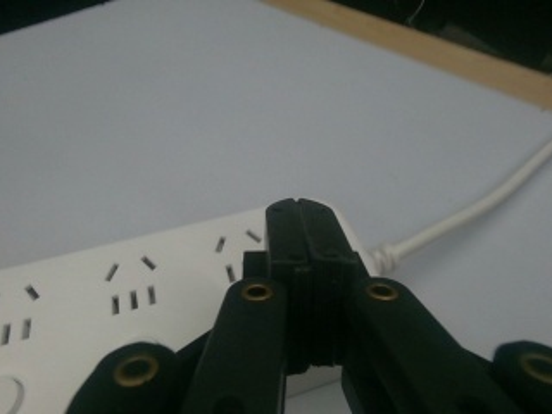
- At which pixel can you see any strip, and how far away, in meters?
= column 62, row 292, 0.139 metres
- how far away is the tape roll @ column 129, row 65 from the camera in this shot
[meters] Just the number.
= not in this picture
